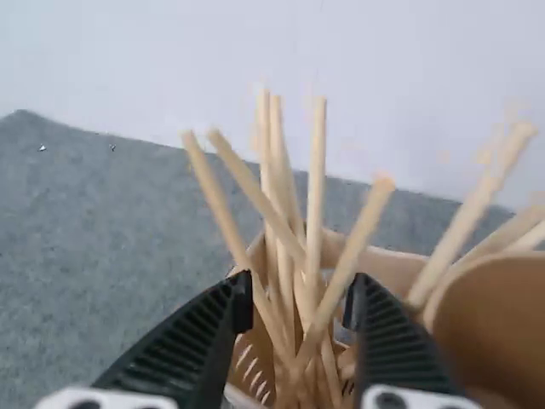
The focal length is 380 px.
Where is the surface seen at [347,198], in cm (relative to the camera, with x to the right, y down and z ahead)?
(7.4, -0.7, 42.0)

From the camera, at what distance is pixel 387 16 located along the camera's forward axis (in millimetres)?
304

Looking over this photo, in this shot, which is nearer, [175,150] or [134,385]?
[134,385]

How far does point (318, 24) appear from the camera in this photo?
0.331m

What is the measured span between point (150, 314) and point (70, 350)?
0.067 m

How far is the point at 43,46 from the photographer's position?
1.564ft

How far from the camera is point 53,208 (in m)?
0.450

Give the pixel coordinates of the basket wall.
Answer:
(254,362)

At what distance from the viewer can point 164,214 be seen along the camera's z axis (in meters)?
0.432

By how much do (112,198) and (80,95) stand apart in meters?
0.173

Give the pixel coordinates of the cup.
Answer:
[485, 308]

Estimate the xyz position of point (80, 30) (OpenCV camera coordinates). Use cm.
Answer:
(-22.5, -19.6, 43.3)

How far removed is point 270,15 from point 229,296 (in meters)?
0.300

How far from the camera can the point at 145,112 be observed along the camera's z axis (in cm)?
49.5

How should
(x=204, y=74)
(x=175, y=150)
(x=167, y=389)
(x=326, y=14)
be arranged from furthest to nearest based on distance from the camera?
(x=175, y=150), (x=204, y=74), (x=326, y=14), (x=167, y=389)

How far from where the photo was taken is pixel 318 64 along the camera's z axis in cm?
35.7

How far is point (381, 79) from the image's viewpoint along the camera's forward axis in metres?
0.344

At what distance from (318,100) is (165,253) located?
220 millimetres

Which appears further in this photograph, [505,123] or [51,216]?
[51,216]
